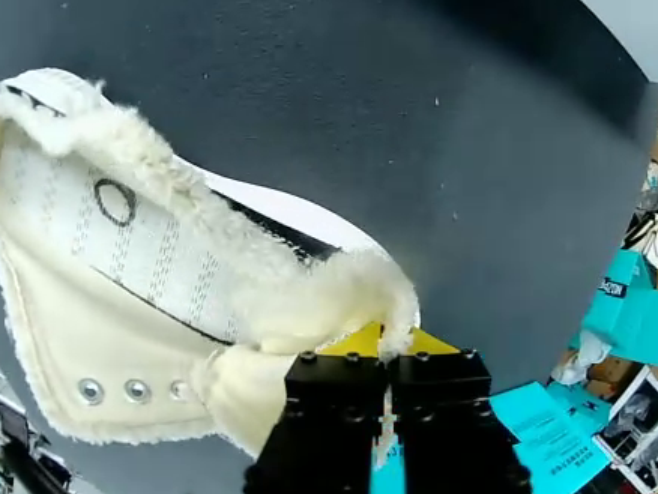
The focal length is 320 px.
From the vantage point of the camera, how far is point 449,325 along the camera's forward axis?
0.730 ft

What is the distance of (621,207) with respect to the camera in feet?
0.706

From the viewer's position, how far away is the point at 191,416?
0.171 meters

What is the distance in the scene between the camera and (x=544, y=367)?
1.003 feet

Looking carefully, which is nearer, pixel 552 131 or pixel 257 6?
pixel 257 6

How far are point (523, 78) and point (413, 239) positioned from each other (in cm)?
12.3

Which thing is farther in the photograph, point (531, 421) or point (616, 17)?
point (531, 421)

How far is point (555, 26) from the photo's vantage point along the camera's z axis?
128mm

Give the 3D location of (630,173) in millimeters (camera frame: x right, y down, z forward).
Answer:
(292, -65, 198)

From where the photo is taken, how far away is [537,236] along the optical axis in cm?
20.3

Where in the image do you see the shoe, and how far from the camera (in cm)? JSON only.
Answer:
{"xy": [135, 260], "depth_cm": 15.2}

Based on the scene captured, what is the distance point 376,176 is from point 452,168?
46 millimetres

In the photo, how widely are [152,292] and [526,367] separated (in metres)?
0.360

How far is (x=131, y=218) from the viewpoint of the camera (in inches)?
5.55

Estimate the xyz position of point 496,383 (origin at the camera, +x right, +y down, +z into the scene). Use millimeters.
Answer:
(172, 156, 287)

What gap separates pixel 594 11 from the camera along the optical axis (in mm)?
118

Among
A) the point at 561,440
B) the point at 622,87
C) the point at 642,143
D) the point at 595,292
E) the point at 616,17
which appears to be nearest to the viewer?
the point at 616,17

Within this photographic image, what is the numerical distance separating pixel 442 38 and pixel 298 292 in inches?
5.82
